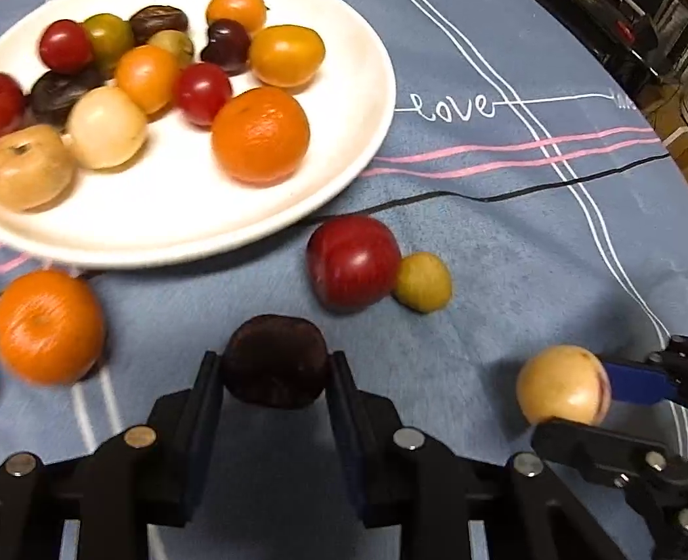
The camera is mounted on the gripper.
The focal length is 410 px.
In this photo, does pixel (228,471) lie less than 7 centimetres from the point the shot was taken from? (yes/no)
no
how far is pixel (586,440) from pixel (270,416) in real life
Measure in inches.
roughly 4.7 inches
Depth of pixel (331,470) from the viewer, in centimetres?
roughly 14.8 centimetres
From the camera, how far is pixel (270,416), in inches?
roughly 5.9 inches
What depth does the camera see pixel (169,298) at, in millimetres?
roughly 157 millimetres
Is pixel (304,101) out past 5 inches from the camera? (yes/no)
yes
